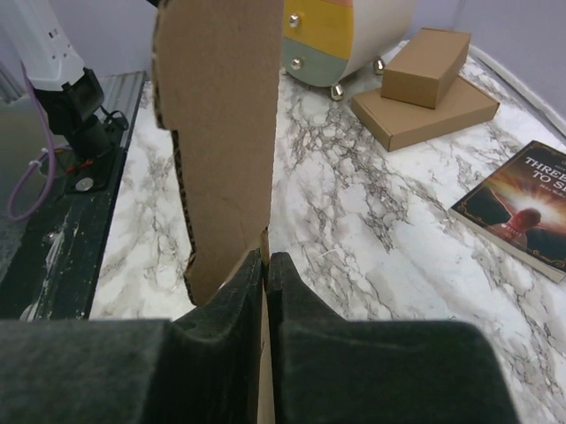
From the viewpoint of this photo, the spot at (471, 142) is 21.8 in away.
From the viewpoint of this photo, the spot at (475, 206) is 18.1 in away.
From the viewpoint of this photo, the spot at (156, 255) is 18.4 in away.
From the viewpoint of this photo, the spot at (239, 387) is 2.4 in away.
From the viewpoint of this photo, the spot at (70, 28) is 28.7 in away.
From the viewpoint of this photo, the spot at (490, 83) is 25.9 in away.
